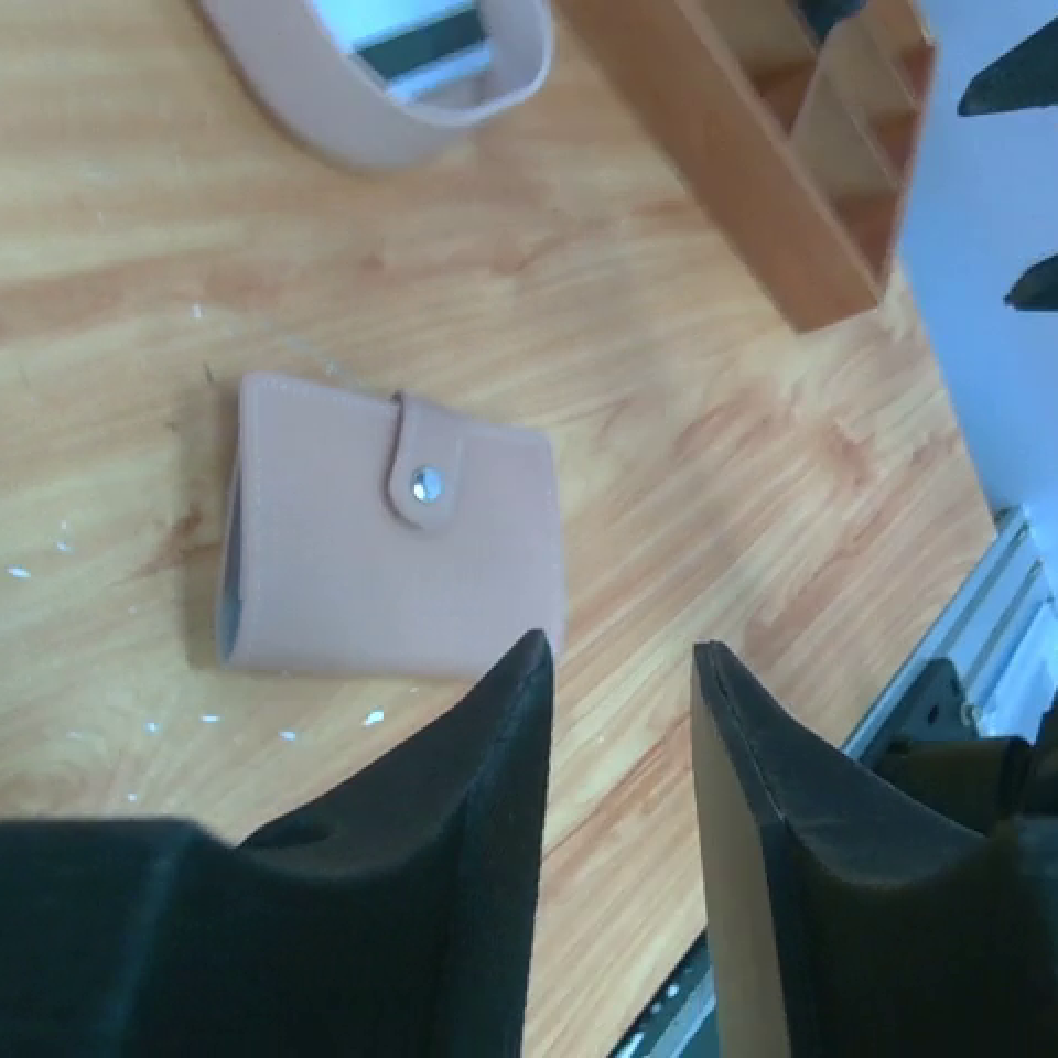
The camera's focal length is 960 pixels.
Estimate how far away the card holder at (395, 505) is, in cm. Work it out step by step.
Real size ≈ 7.7 cm
Edges: (385, 673), (413, 397)
Apparent size = √((413 - 385)² + (673 - 397)²) = 277 px
Distance = focal length × real size / apparent size = 960 × 7.7 / 277 = 26.7 cm
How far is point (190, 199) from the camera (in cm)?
25.6
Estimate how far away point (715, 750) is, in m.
0.11
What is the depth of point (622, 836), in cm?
33.0
